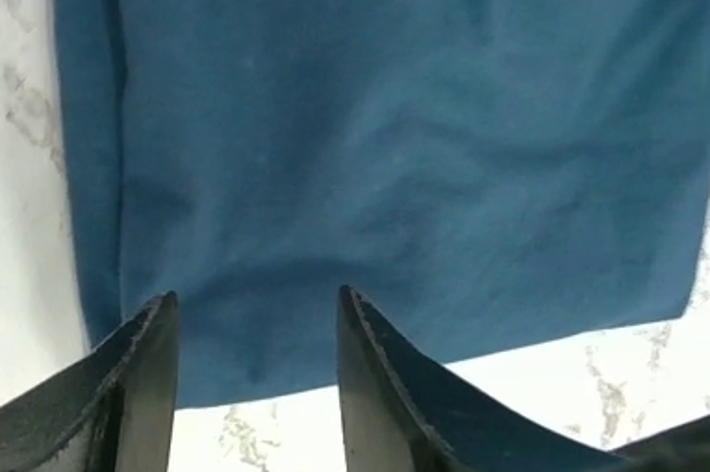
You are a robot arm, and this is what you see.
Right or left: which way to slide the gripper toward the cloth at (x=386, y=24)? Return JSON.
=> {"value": "right"}
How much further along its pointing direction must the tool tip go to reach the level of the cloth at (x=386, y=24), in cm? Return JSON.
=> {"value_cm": 9.9}
